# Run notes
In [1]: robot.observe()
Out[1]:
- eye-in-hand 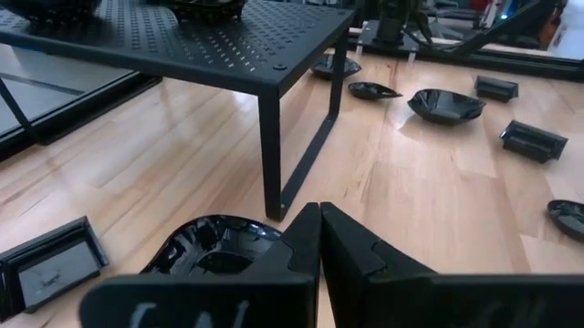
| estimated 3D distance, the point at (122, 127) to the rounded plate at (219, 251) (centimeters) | 27.3 |
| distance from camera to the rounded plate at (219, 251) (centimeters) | 21.5 |
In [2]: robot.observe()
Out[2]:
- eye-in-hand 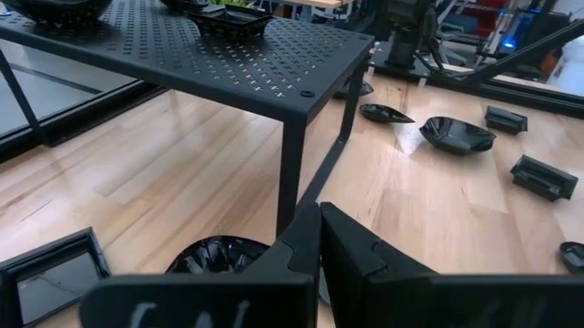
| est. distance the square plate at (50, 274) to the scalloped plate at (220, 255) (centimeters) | 13.5 |
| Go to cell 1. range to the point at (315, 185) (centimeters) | 31.2 |
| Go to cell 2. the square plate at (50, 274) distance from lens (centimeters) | 22.1 |
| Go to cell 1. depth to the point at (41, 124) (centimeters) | 36.3 |
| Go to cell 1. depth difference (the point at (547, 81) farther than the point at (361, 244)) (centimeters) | 47.5 |
